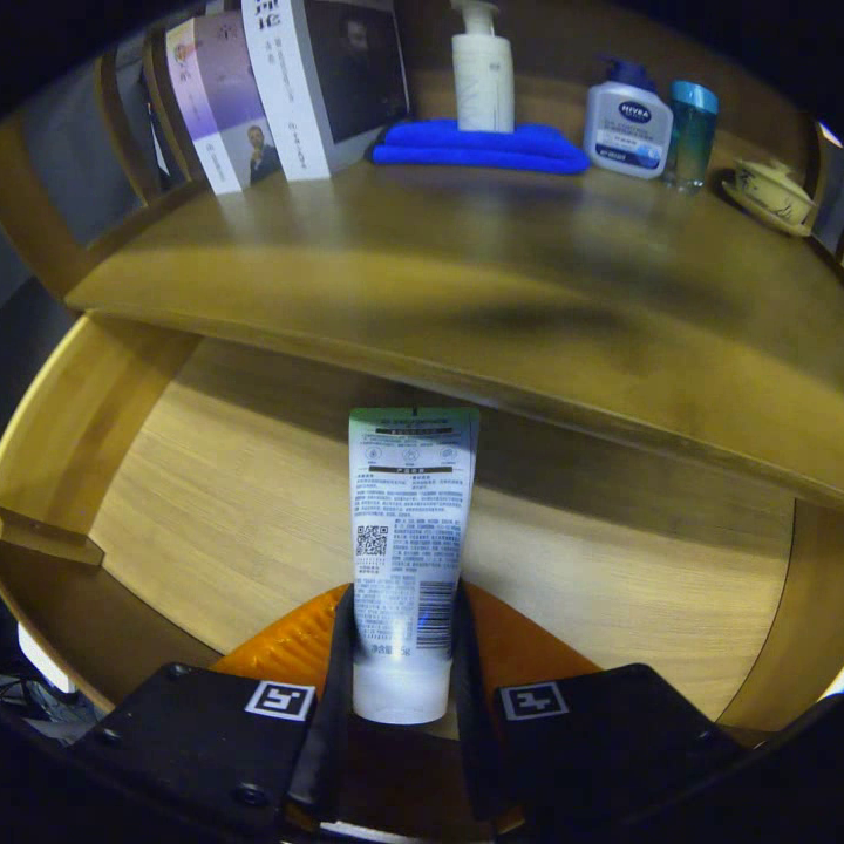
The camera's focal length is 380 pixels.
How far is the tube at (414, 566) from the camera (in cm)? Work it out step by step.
Actual size ≈ 3.5 cm
Edges: (354, 566), (460, 566)
Apparent size = 460 − 354 = 106 px
Distance = focal length × actual size / apparent size = 380 × 3.5 / 106 = 12.5 cm
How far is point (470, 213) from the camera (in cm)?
15.0
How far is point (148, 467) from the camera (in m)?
0.228
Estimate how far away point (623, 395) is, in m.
0.096
